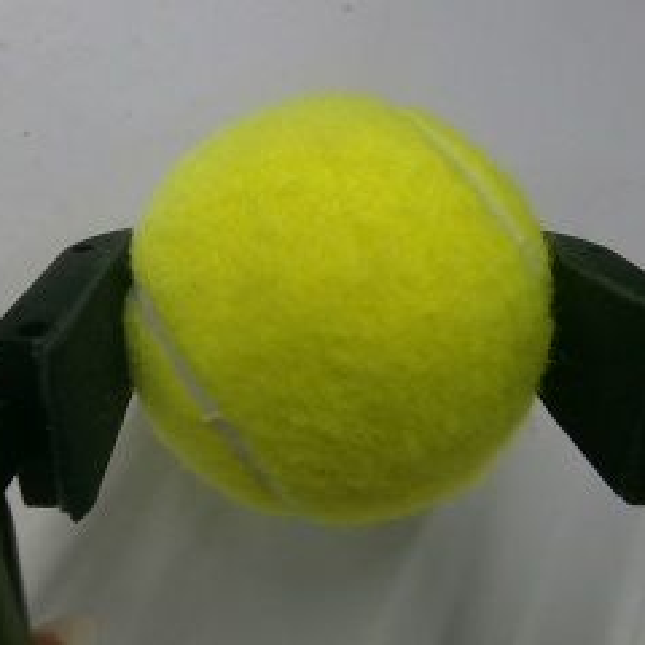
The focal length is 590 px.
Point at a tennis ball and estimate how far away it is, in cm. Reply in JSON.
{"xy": [337, 313], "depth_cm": 7.9}
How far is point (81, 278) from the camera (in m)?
0.090
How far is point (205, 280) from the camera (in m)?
0.085
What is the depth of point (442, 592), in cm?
12.7
